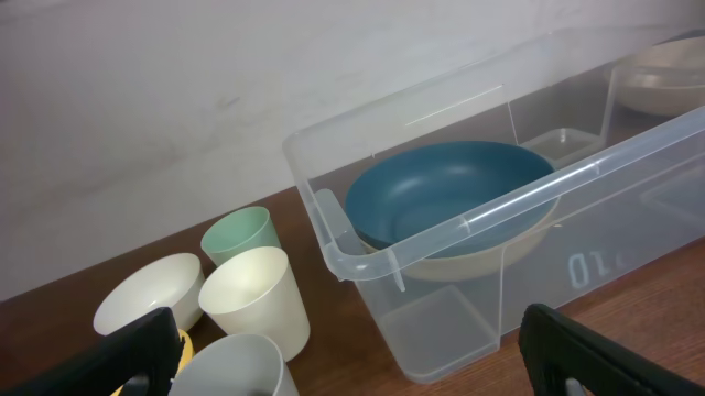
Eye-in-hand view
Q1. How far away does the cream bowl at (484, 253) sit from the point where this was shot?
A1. 21.1cm

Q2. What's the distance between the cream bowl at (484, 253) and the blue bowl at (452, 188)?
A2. 21.9cm

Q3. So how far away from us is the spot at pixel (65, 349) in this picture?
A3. 42.5cm

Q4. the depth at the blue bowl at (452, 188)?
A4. 42.2cm

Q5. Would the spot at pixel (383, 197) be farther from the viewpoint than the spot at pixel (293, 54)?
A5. no

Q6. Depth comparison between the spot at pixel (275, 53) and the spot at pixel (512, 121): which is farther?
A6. the spot at pixel (275, 53)

